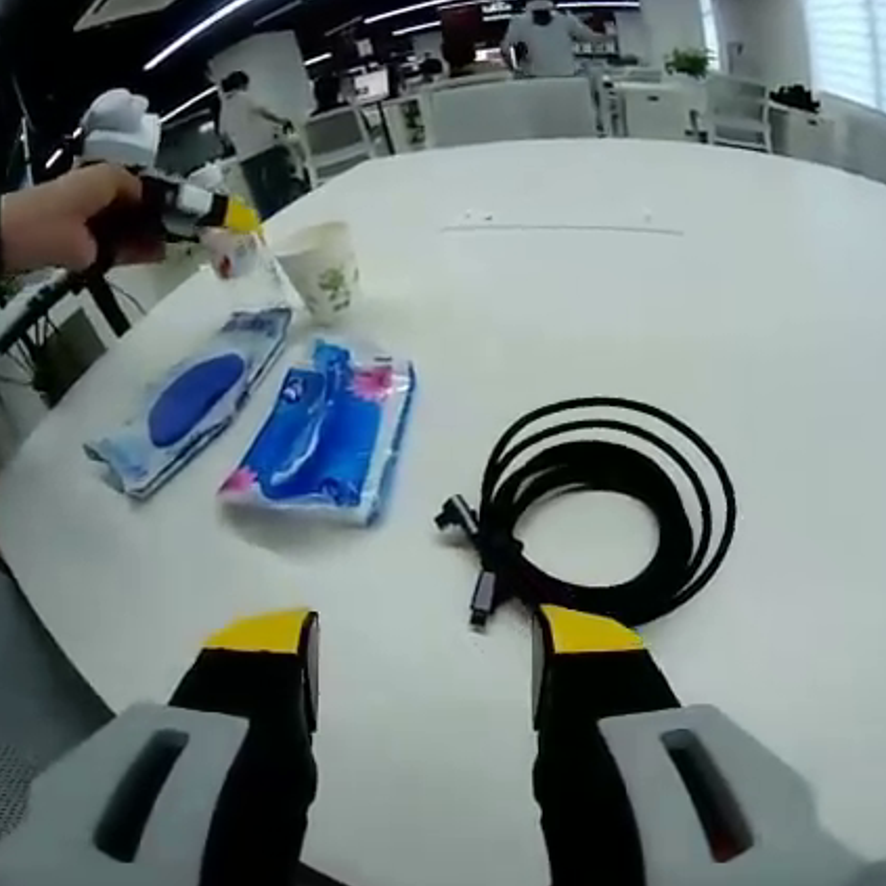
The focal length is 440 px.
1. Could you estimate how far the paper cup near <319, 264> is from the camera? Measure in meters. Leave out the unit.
0.352
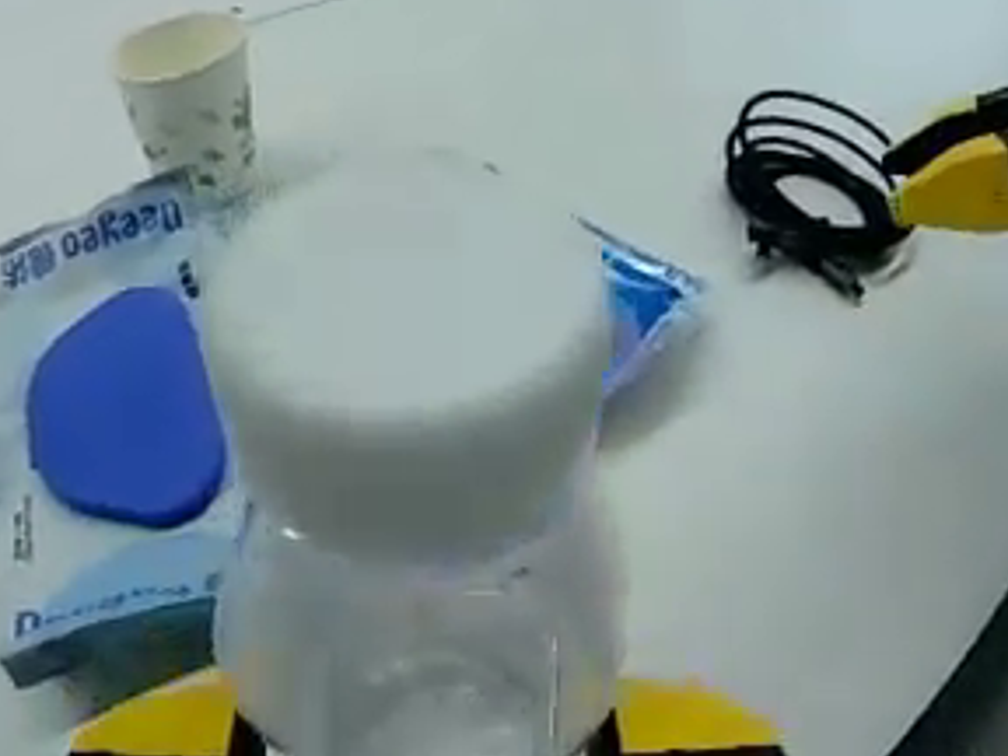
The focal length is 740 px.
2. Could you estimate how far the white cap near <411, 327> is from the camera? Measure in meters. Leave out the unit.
0.056
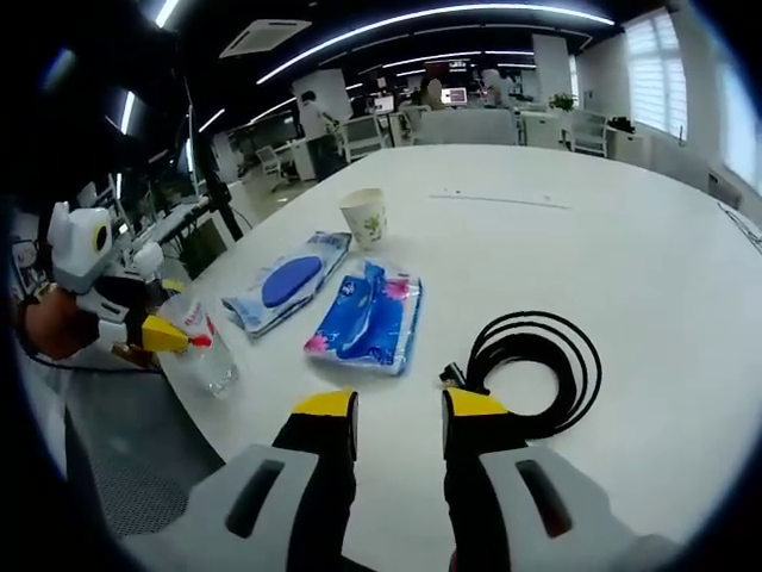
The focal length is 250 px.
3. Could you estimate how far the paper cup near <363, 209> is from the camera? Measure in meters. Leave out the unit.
0.346
